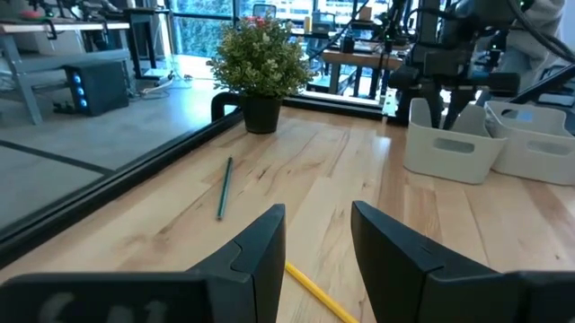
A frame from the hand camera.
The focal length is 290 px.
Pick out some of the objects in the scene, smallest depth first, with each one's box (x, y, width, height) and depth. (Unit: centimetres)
yellow pencil: [285, 262, 73, 61]; 27.1 cm
white plastic bin: [486, 101, 89, 85]; 45.1 cm
wooden workbench: [0, 108, 575, 215]; 49.3 cm
potted plant: [210, 15, 102, 119]; 50.7 cm
white desk: [0, 21, 129, 104]; 278.9 cm
black computer tower: [64, 60, 65, 56]; 323.8 cm

